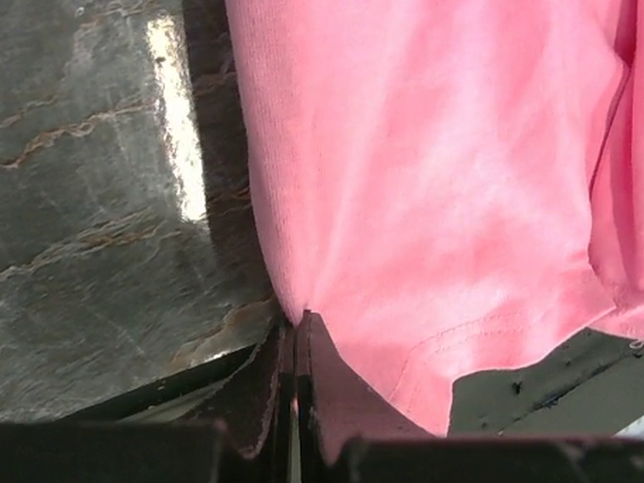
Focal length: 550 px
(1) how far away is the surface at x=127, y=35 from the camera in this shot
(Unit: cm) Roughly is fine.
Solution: 12 centimeters
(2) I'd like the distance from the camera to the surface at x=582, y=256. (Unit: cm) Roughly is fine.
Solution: 21 centimeters
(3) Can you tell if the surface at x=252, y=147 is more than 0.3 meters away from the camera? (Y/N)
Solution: N
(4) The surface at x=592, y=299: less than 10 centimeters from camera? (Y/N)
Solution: N
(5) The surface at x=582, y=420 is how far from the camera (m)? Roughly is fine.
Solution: 0.27 meters
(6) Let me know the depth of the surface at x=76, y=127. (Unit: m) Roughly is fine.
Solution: 0.12 meters
